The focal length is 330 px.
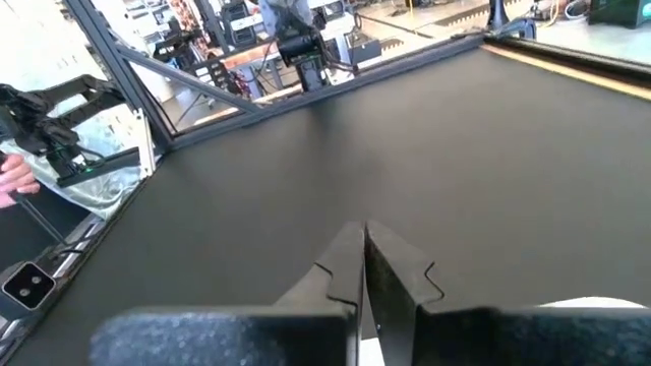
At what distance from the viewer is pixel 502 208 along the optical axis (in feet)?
0.927

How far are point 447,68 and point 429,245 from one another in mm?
464

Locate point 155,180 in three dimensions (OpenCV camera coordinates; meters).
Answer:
(-0.310, -0.003, 0.598)

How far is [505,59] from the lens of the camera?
571mm

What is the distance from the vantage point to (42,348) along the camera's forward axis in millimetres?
310

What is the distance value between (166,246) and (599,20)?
3.861 meters

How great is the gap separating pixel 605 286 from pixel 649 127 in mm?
209

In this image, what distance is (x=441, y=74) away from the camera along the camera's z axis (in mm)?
599

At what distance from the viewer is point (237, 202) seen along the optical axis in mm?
432

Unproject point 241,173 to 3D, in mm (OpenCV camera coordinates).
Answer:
(-128, -13, 506)

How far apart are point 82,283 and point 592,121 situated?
59.9 cm

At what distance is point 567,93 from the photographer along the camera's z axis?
1.348 ft

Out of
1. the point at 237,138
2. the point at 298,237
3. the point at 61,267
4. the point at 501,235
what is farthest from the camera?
the point at 237,138

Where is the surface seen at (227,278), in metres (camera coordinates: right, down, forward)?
(-0.093, 0.092, 0.314)

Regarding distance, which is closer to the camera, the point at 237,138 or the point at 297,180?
the point at 297,180

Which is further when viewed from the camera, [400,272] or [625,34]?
[625,34]

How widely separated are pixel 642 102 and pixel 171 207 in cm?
58.9

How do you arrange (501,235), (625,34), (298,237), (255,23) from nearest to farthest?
(501,235), (298,237), (255,23), (625,34)

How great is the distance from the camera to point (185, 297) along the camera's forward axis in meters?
0.308

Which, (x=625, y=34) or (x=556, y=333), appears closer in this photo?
(x=556, y=333)

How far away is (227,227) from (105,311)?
0.473 feet

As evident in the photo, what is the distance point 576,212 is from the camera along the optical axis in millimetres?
256

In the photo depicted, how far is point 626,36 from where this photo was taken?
99.43 inches
